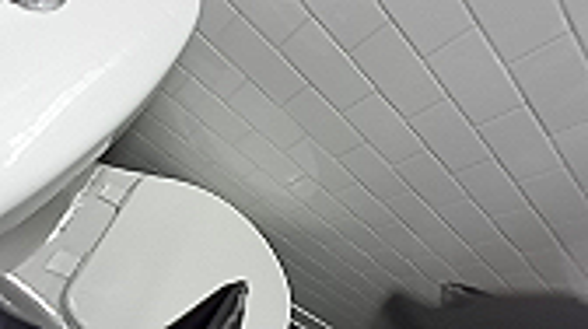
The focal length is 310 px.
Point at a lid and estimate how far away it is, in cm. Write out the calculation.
Location: (180, 246)
Endpoints: (96, 253), (271, 253)
Span in pixels = 271 − 96 = 175 px
Actual span ≈ 35.0 cm
Distance from the camera = focal length × actual span ÷ span in pixels = 310 × 35.0 ÷ 175 = 62.0 cm
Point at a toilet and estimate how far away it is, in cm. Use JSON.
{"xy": [124, 243], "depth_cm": 57.7}
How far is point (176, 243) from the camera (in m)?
0.63
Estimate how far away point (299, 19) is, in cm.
46.2
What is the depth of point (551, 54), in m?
0.41
